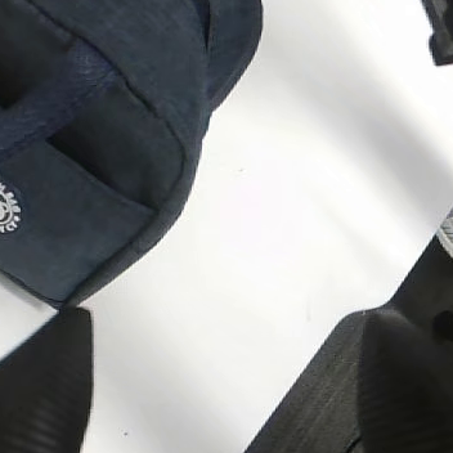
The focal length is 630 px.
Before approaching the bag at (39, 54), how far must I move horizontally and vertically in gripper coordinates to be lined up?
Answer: The alignment correction needed for the bag at (39, 54) in the gripper's frame is 0.067 metres left and 0.040 metres up.
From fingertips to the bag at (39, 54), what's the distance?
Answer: The fingertips are 0.147 metres from the bag at (39, 54).
